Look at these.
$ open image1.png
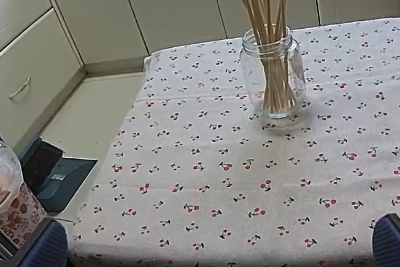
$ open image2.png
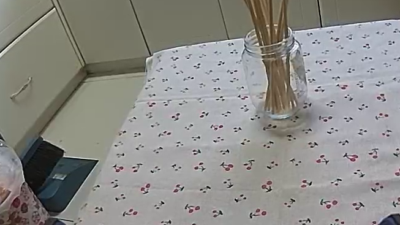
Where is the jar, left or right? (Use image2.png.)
Right.
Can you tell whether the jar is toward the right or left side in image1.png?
Right.
